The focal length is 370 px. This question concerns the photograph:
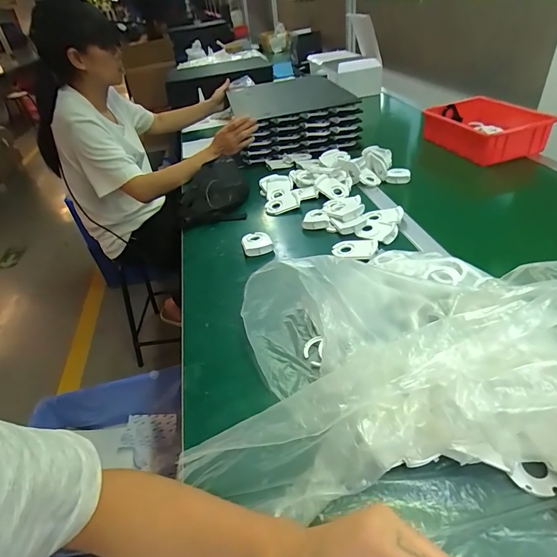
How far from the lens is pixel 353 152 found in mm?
1194

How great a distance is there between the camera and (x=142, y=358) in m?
1.73

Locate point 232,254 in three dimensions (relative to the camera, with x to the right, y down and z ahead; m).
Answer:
(-0.096, -0.049, 0.765)

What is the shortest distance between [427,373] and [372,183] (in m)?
0.69

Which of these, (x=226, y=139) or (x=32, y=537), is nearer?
(x=32, y=537)

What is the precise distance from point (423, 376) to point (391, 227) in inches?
17.59

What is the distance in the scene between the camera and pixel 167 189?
1095mm

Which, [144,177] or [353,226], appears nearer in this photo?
[353,226]

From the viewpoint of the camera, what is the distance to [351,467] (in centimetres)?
37.2

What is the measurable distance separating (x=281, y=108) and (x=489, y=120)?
760mm

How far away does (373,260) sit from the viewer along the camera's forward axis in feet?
2.14

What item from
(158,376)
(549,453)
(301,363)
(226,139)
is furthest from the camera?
(158,376)

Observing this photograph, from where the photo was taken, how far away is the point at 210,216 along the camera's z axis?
2.876 ft

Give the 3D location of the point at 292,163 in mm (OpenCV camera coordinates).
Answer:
(43, -352, 1131)

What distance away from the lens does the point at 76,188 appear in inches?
44.68

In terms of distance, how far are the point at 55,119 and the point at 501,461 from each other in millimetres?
1205

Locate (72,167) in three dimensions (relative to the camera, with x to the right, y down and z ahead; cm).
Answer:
(-59.3, -32.0, 106.7)

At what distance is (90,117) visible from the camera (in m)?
0.98

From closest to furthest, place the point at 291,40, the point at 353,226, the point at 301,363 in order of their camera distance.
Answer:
the point at 301,363, the point at 353,226, the point at 291,40

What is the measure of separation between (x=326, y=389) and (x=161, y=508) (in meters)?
0.20

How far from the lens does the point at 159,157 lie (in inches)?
91.45

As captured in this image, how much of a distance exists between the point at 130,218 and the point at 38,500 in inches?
42.42
